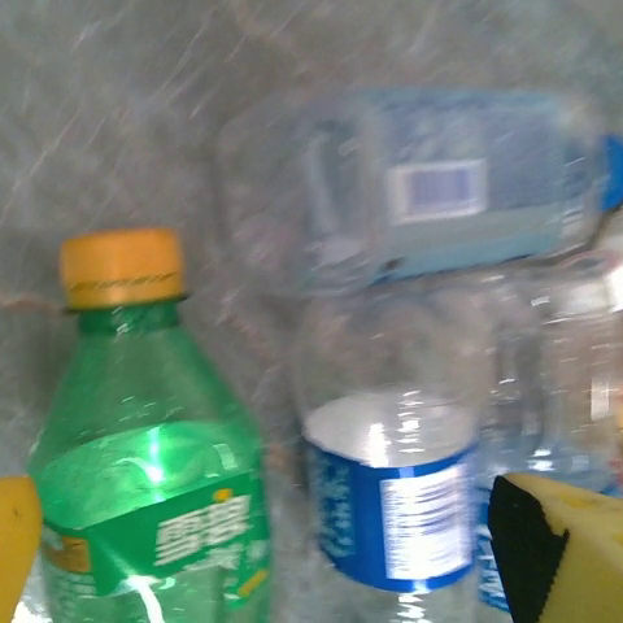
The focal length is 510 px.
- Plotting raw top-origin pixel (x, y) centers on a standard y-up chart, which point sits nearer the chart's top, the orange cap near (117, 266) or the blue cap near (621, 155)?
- The orange cap.
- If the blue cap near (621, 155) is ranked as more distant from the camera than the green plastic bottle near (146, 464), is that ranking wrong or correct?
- Correct.
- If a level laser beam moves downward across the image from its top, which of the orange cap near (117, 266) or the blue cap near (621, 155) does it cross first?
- The blue cap.
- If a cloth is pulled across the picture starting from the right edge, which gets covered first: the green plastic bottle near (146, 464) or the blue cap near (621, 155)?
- The blue cap.
